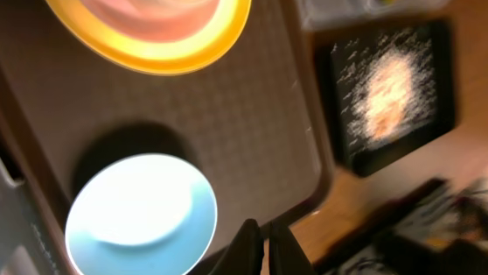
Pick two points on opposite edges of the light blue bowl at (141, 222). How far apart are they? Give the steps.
Real size ≈ 12.0 cm
Opposite edges: (66, 222), (216, 222)
Size in pixels = 216 - 66 = 150 px
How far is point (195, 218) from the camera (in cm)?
28.5
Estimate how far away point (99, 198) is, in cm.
24.9
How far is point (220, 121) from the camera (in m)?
0.308
